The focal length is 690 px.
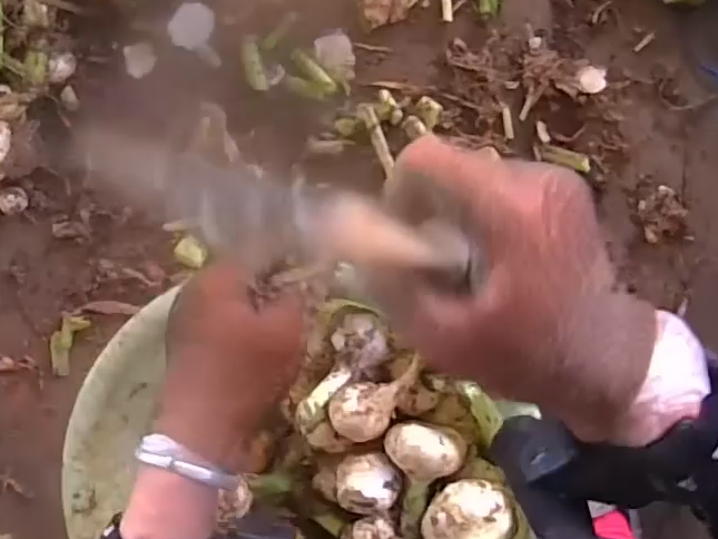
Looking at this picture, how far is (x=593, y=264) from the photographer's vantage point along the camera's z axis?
0.242 metres

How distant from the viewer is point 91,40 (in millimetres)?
573

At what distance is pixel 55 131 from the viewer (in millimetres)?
590

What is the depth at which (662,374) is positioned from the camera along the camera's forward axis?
242mm

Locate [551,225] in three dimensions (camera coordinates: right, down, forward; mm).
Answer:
(63, -15, 219)

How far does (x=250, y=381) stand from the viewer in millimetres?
327

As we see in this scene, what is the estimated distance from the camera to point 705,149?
0.498 m

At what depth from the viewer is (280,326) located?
336mm

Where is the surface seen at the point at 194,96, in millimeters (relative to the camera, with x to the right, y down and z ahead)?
(-137, -149, 564)

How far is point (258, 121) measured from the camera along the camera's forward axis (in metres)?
0.553

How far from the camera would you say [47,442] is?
0.596 metres
